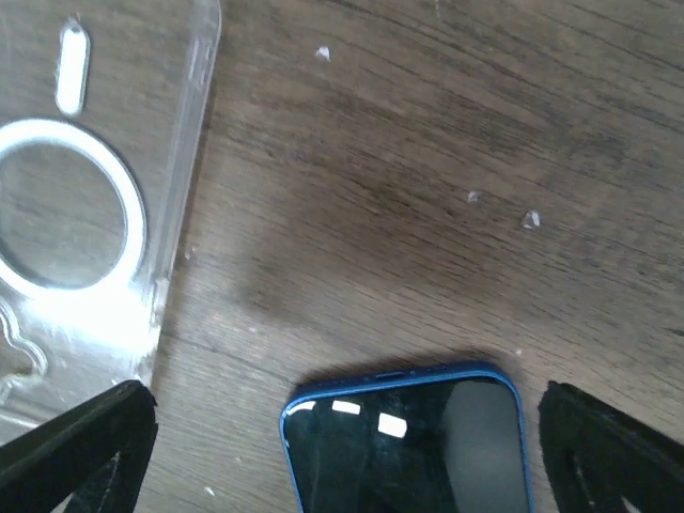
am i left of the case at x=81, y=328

no

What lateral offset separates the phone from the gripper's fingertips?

Something like 2.1 cm to the right.

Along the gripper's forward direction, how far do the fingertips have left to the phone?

Something like 1.7 cm.

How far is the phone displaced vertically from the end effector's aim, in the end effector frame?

Just 3.0 cm down.

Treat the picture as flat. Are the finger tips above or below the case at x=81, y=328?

The finger tips appear below the case at x=81, y=328 in the picture.

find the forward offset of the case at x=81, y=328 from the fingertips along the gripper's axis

Something like 3.7 cm.

